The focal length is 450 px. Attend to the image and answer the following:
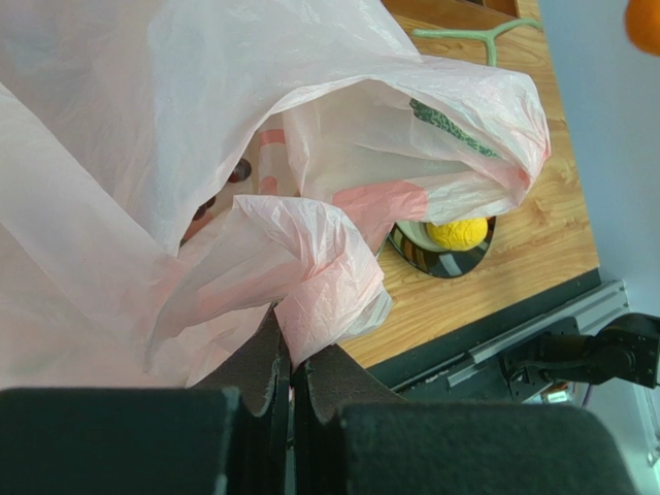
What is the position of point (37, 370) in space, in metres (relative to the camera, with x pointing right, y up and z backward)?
(-0.166, -0.070, -0.239)

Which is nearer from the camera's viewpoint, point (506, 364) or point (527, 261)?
point (506, 364)

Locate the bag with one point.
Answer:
(107, 175)

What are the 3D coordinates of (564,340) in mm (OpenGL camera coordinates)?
(311, -125, -613)

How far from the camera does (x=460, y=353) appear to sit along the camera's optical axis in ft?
1.812

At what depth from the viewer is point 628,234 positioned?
804 millimetres

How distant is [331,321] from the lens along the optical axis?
0.101 m

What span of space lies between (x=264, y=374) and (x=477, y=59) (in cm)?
69.6

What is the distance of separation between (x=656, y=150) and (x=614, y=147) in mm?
58

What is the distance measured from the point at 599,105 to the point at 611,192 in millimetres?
150

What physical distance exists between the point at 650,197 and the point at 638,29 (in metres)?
0.466

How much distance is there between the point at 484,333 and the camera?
0.587 m

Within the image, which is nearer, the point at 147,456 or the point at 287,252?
the point at 147,456

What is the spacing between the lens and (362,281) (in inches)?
4.16

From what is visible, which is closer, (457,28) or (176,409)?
(176,409)

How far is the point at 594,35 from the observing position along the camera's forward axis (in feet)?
2.577

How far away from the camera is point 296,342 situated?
9.9 cm

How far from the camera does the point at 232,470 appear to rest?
3.3cm
